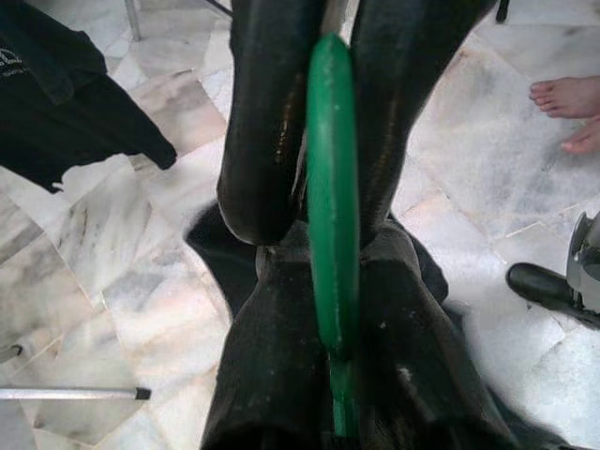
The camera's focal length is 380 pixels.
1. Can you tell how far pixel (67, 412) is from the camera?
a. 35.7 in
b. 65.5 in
a. 35.7 in
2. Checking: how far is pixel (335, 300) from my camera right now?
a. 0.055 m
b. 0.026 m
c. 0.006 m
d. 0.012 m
a. 0.055 m
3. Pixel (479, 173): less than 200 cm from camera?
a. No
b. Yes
b. Yes
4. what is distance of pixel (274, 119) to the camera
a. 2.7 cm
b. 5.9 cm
b. 5.9 cm
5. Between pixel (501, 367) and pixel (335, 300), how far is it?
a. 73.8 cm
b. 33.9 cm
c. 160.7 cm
a. 73.8 cm
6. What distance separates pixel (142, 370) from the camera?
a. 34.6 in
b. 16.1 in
a. 34.6 in
